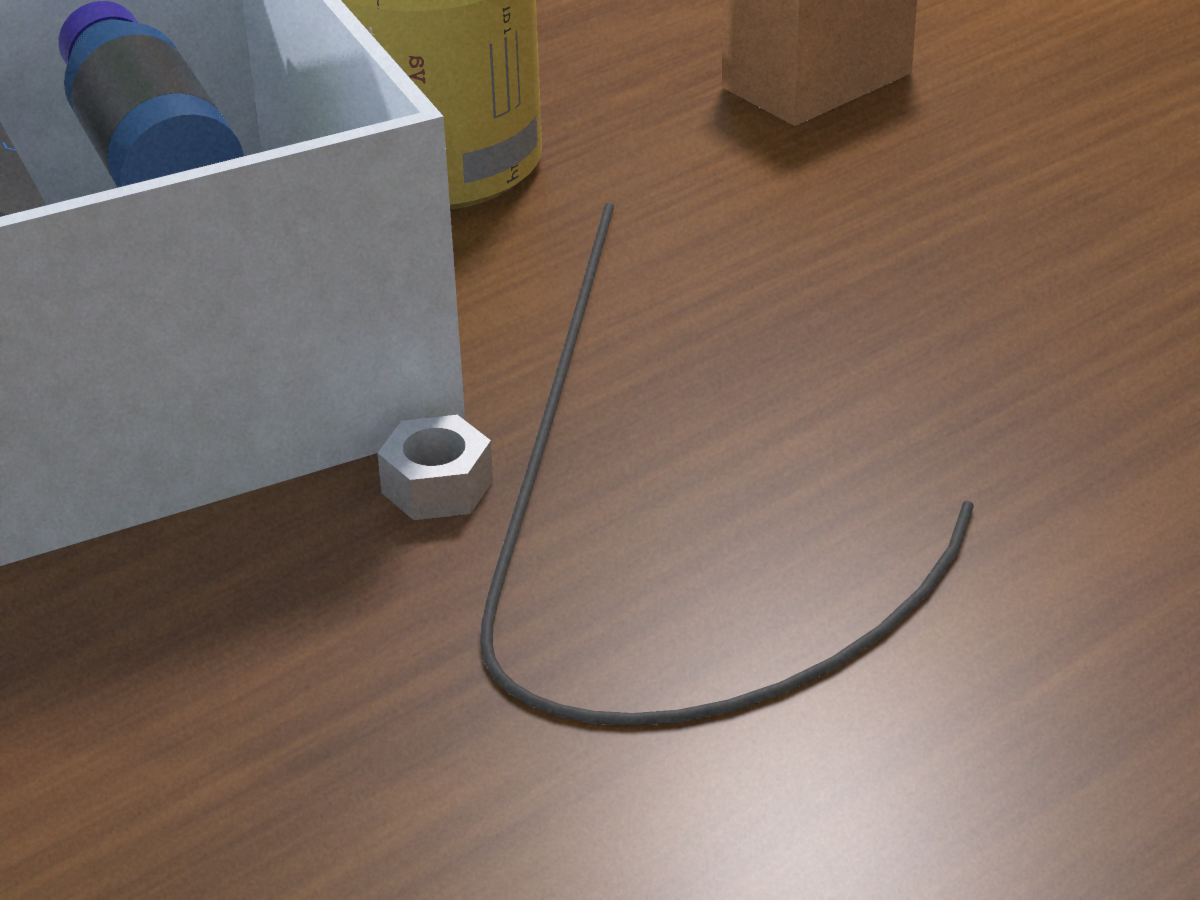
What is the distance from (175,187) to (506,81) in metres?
0.22

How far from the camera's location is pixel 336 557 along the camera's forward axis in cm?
71.6

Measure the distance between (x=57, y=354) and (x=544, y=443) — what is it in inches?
6.52

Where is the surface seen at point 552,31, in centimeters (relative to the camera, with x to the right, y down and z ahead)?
(-2.1, -18.6, 100.0)

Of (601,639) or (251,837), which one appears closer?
(251,837)

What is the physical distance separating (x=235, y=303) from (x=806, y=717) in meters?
0.22

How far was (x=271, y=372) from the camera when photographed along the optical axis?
72.1 cm

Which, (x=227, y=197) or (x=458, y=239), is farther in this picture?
(x=458, y=239)

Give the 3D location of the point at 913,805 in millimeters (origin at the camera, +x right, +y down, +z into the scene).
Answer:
(87, 99, 626)

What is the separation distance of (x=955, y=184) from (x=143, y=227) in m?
0.35

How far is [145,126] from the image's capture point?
73.0cm

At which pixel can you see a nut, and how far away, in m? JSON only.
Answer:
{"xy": [435, 467], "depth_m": 0.724}

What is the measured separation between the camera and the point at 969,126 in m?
0.93

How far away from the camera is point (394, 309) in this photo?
0.73 m

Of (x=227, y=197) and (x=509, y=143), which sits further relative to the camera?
(x=509, y=143)

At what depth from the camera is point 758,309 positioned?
0.82 m

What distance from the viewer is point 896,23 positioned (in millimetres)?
939

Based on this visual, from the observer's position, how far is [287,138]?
2.817 ft
